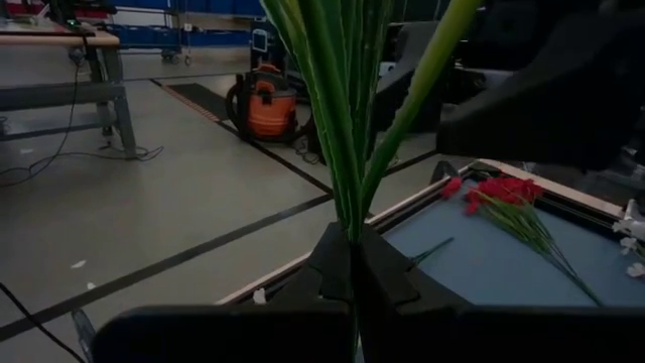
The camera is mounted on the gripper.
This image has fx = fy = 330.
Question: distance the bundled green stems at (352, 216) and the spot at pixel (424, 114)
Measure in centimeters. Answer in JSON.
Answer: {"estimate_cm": 10.4}

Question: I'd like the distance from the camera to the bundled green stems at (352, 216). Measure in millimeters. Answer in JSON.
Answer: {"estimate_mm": 95}

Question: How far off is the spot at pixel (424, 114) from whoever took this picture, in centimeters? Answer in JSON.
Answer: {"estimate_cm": 17.6}

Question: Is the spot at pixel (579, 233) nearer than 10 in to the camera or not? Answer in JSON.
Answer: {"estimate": false}

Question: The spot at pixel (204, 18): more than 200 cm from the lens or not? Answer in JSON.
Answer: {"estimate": true}

